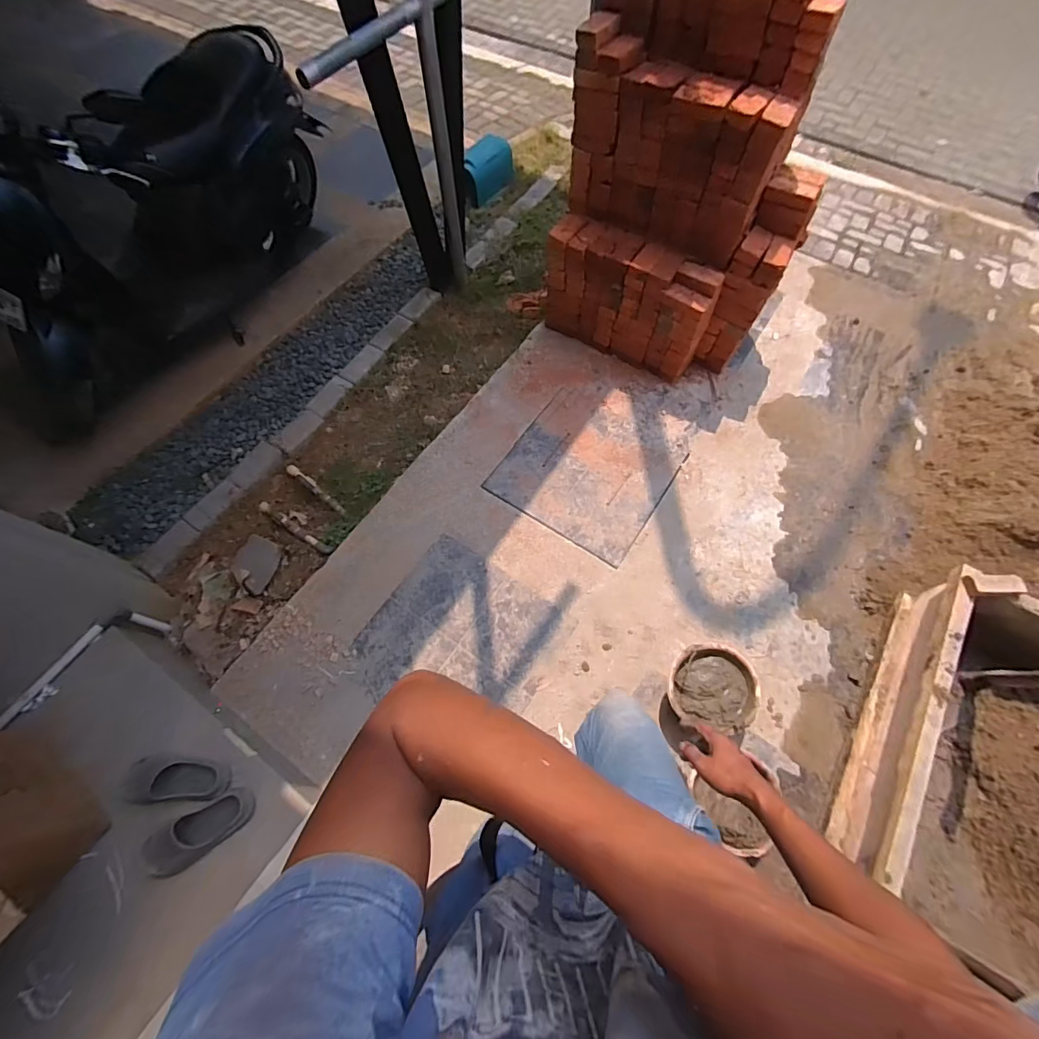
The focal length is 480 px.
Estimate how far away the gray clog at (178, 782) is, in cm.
120.9
